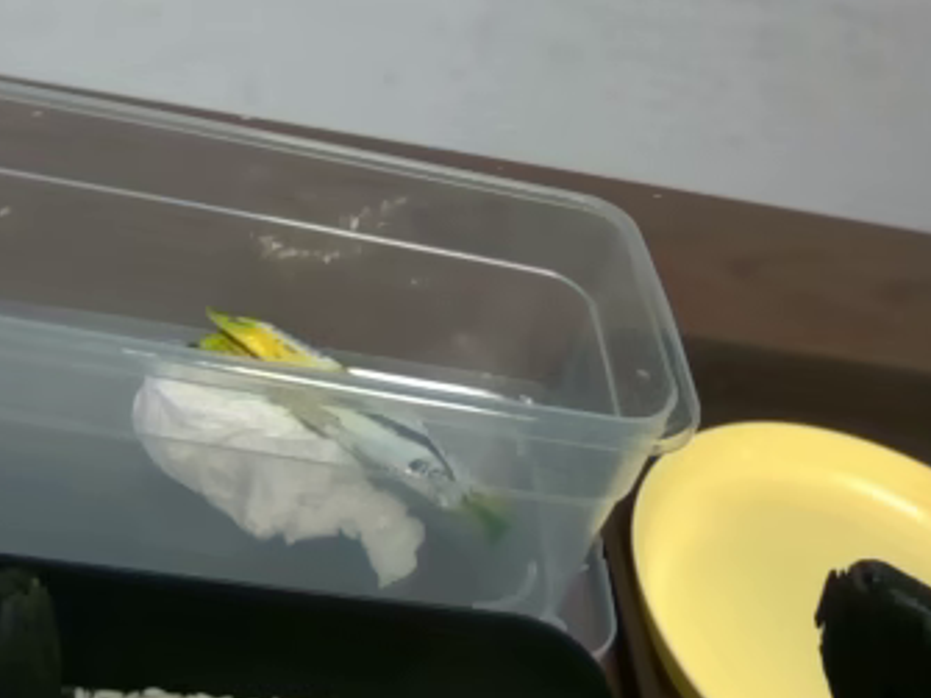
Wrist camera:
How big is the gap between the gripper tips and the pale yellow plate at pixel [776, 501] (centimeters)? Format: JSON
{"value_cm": 30.9}
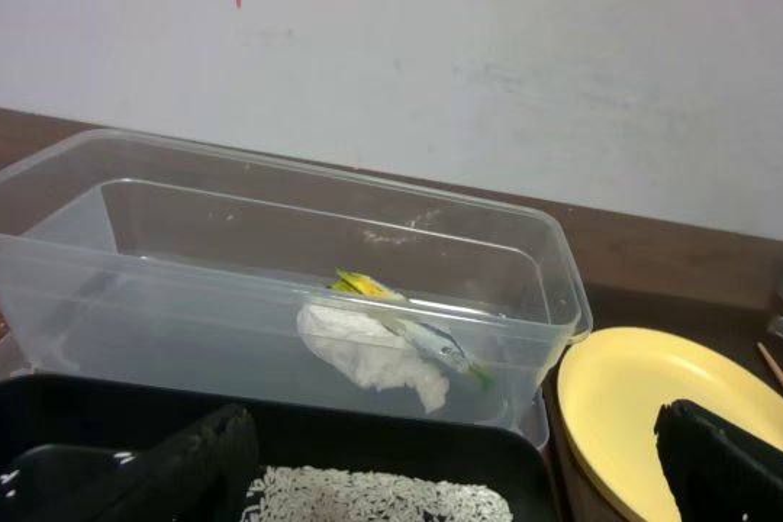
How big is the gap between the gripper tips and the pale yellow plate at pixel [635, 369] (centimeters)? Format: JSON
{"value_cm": 31.2}
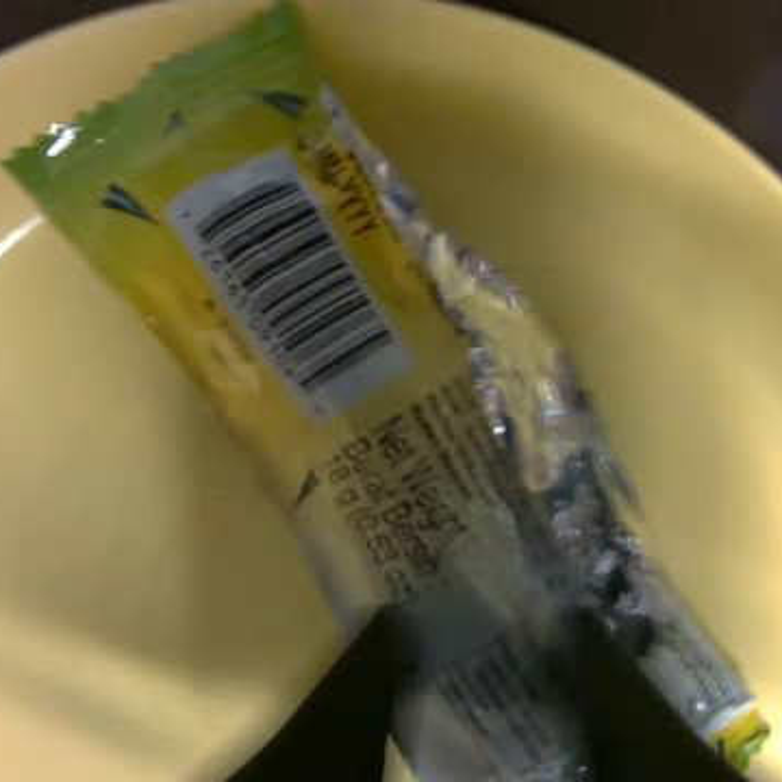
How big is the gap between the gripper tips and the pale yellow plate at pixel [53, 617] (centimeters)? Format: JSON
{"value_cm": 6.8}
